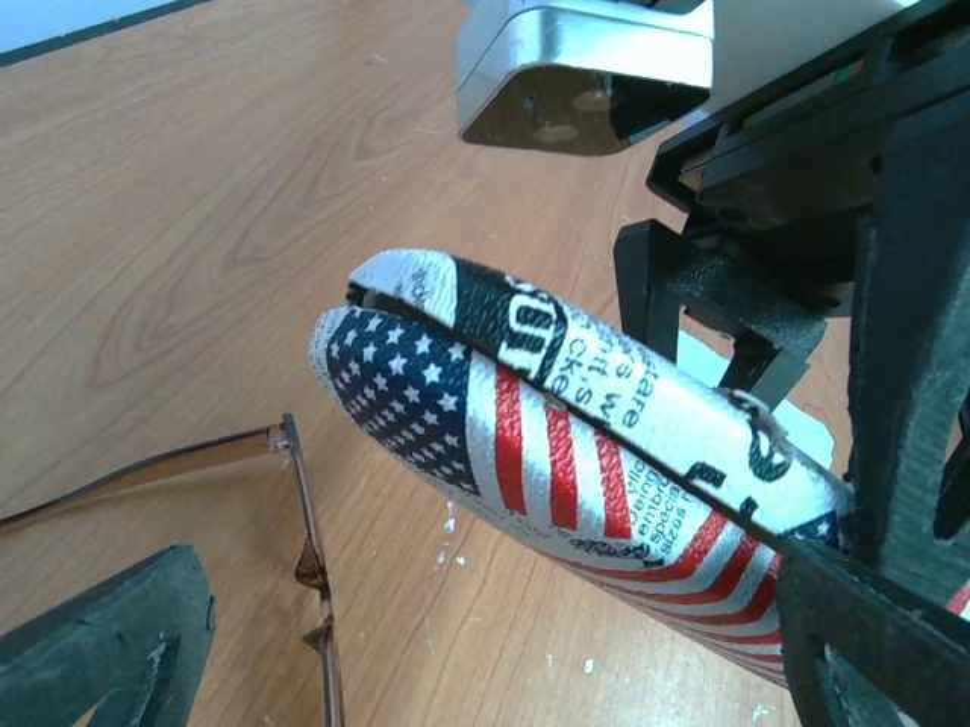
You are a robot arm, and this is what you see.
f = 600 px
The gap between the jaw tips and the sunglasses located at (x=311, y=570) is about 13.9cm.
